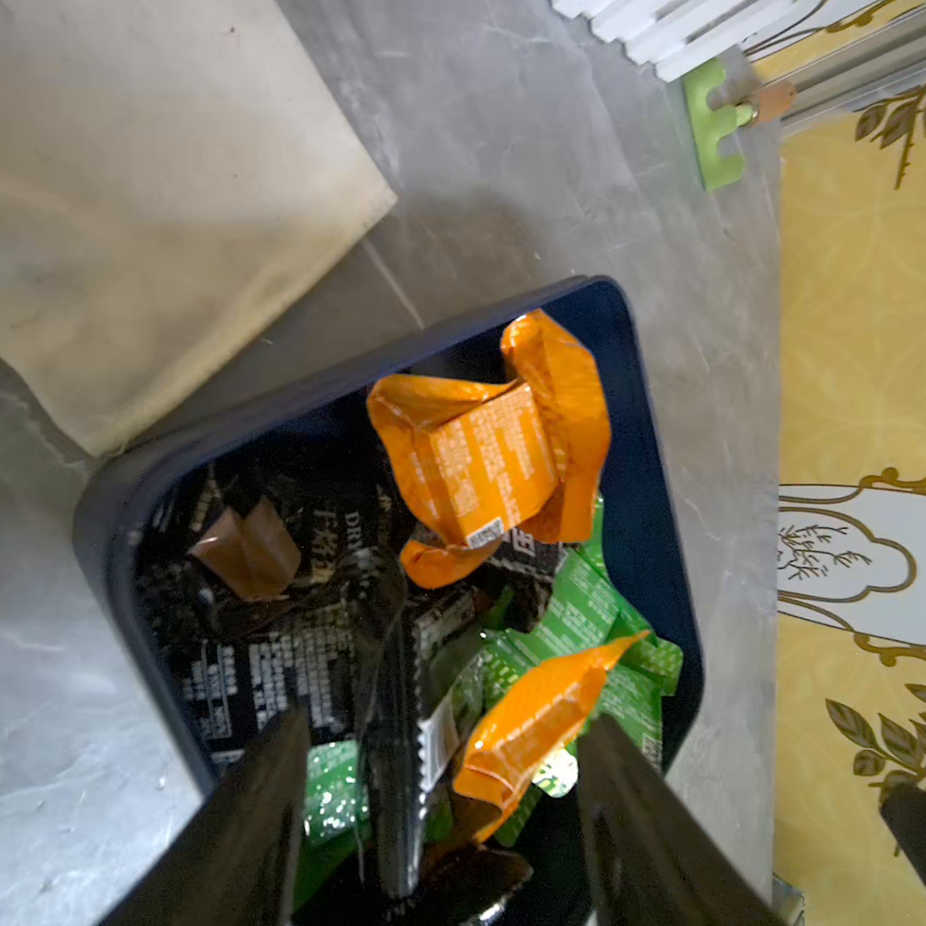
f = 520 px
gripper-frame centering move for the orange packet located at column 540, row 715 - right: 0.03 m; down: 0.04 m
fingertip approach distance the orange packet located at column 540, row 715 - 0.04 m
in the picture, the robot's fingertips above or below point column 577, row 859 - above
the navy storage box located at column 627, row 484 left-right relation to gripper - right
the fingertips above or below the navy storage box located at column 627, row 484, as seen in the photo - below
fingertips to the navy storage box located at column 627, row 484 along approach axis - 0.13 m
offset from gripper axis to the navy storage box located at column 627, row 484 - right: 0.08 m; down: 0.03 m
